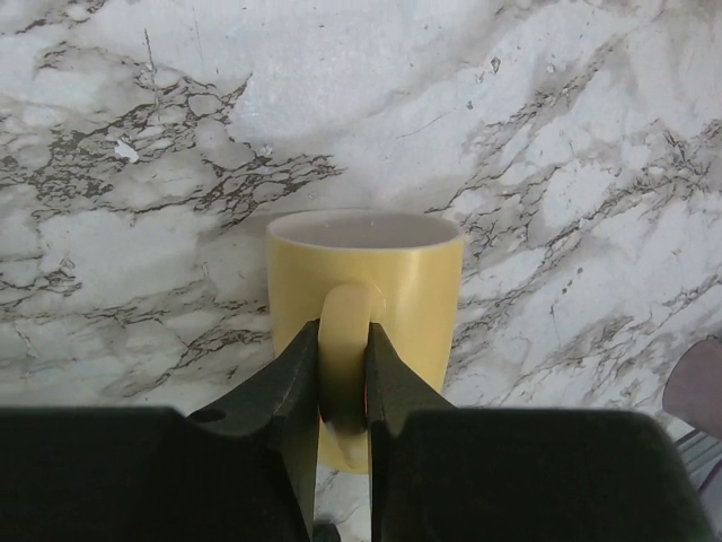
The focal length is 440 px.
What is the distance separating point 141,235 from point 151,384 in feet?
0.235

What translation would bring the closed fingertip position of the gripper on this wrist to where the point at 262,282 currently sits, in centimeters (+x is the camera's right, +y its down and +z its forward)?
(-4.3, -1.6, 6.5)

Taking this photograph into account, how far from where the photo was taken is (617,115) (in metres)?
0.290

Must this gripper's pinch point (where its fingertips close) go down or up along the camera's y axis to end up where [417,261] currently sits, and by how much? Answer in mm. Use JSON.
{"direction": "up", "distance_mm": 24}

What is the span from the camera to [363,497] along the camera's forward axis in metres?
0.299

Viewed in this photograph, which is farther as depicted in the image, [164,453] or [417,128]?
[417,128]

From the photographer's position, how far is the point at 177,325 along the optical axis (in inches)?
7.96

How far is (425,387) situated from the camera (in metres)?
0.090

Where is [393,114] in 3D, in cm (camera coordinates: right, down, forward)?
(1.4, -7.9, 21.6)

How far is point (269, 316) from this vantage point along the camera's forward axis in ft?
0.728

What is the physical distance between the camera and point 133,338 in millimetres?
195

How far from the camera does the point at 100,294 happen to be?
0.601 ft

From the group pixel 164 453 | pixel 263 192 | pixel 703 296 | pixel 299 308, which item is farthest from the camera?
pixel 703 296

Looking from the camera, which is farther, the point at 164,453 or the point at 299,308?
the point at 299,308

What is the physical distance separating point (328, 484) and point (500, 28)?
0.924 ft

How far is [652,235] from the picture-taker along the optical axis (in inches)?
13.90

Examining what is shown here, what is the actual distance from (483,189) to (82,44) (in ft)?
0.657

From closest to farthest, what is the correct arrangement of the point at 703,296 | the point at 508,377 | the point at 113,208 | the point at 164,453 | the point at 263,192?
1. the point at 164,453
2. the point at 113,208
3. the point at 263,192
4. the point at 508,377
5. the point at 703,296

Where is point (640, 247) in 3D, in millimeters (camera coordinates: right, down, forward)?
(221, -23, 352)

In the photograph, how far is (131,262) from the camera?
0.184 metres

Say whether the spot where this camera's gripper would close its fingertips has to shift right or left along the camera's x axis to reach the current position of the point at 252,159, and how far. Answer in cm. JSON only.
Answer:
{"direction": "left", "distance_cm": 4.3}

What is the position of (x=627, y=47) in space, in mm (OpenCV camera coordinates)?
(165, -143, 274)

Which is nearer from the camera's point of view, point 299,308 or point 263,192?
point 299,308

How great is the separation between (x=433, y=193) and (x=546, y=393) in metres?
0.212

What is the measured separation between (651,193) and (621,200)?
3.6cm

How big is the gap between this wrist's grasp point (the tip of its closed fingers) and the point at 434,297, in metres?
0.038

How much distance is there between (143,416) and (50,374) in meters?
0.191
